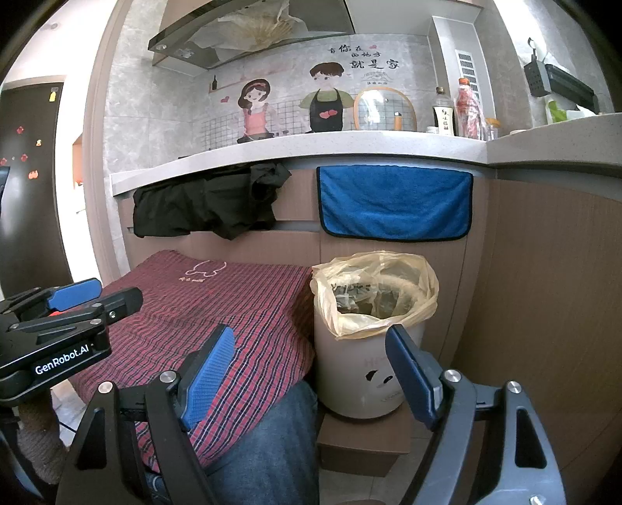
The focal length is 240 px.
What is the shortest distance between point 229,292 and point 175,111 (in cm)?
122.6

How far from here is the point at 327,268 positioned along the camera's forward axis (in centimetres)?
52.8

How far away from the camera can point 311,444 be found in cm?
28.5

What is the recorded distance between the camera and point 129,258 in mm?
889

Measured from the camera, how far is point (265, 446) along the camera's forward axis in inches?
9.44

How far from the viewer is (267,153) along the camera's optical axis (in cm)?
52.4

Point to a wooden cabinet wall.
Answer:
[544, 291]

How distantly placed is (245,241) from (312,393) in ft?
1.437

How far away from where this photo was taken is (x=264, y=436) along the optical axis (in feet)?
0.835

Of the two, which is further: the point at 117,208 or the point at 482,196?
the point at 117,208

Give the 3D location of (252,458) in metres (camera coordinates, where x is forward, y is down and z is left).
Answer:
(0.218, 0.244, 0.071)

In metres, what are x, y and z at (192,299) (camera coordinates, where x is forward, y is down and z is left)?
(0.477, 0.079, 0.258)

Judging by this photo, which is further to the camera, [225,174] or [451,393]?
[225,174]

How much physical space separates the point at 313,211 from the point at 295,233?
0.075 metres

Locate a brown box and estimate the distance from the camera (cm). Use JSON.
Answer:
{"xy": [362, 443], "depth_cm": 40.1}

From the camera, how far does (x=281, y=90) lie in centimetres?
96.8

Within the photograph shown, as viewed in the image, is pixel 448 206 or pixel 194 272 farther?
pixel 194 272

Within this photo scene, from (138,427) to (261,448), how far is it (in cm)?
15.7

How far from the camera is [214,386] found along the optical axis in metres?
0.085
